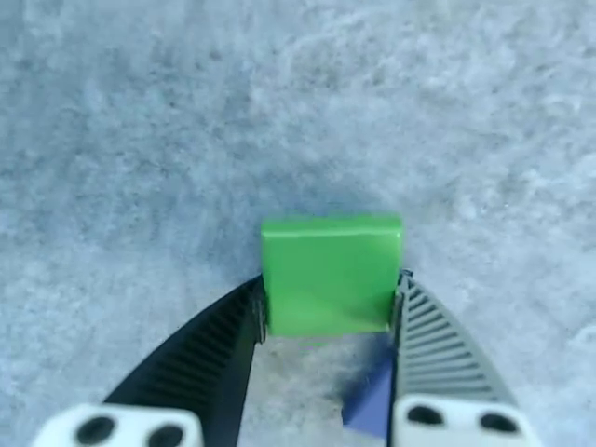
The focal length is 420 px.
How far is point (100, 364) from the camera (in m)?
0.144
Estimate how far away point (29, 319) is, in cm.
13.4
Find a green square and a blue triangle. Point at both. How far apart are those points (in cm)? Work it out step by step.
Green square: pixel (330, 269), depth ~ 11.0 cm
Blue triangle: pixel (365, 413), depth ~ 14.0 cm
Difference across the image ~ 5.3 cm
Depth difference = 14.0 - 11.0 = 3.0 cm
Straight-line distance = sqrt(difference across the image**2 + depth difference**2) = sqrt(5.3**2 + 3.0**2) = 6.1 cm
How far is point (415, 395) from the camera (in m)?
0.078
